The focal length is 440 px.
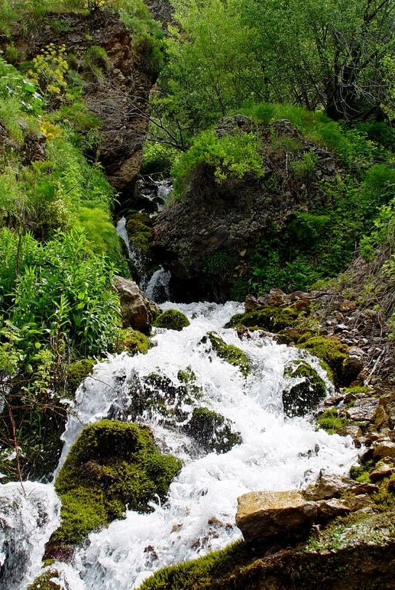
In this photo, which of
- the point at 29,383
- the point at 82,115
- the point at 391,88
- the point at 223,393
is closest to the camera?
the point at 29,383

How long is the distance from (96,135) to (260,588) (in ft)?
39.1

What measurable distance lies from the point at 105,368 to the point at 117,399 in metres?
0.43

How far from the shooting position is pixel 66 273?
5.62 m

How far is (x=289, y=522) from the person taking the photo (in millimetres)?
2528

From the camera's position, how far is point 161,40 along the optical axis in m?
15.8

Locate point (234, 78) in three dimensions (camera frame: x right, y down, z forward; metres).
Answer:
(1.09, -6.33, 12.97)

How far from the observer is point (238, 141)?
9.94 metres

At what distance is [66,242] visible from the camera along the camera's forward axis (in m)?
6.22

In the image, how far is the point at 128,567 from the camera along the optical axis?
315cm

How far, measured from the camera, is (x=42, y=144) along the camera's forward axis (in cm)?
893

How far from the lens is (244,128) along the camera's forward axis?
10971 millimetres

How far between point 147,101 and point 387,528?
15073 millimetres

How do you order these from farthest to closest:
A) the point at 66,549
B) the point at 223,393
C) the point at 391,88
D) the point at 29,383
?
the point at 391,88 > the point at 223,393 > the point at 29,383 > the point at 66,549

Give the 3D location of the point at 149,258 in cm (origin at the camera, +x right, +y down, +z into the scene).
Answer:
(-120, -90, 1099)

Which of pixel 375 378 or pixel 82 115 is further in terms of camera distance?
pixel 82 115

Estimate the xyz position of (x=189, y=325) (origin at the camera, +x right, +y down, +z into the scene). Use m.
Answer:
(-0.13, 0.54, 7.65)

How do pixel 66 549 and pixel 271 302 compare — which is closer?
pixel 66 549

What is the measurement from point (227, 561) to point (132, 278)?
7.92 metres

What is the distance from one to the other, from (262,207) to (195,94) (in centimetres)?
549

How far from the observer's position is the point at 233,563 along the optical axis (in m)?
2.57

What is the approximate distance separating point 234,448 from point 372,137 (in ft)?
34.4

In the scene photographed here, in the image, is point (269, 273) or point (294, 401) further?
point (269, 273)
